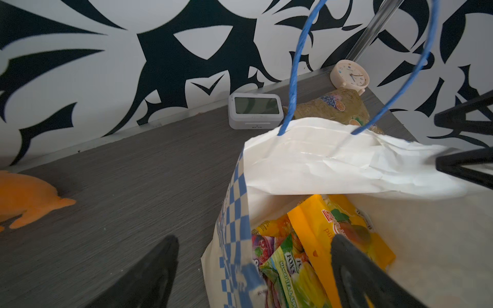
If the gripper always grabs whichever remaining object is closest to the camera, would it grab the white digital clock seen at x=254, y=109 later than the yellow-orange mango packet seen at x=326, y=216? Answer: yes
If a gradient fades the image to black at its bottom edge, which of the white digital clock seen at x=254, y=109 or the yellow-orange mango packet seen at x=326, y=216 would be dimmed more? Answer: the yellow-orange mango packet
If they were matching objects, which would take up more pixels in this wrist-camera shot, the yellow-orange mango packet seen at x=326, y=216 or the white digital clock seen at x=254, y=109? Answer: the yellow-orange mango packet
Scrolling through this picture from its upper end, which of the yellow-orange mango packet seen at x=326, y=216 or the white digital clock seen at x=254, y=109 do you come across first? Answer: the white digital clock
